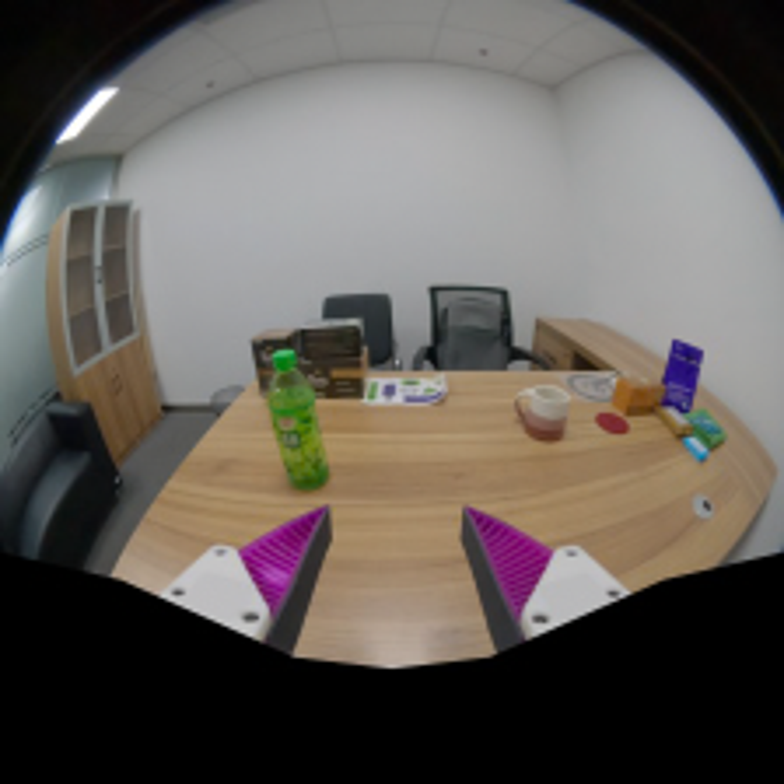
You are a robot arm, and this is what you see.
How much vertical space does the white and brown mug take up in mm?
78 mm

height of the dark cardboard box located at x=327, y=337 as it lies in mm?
171 mm

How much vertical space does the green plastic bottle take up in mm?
193 mm

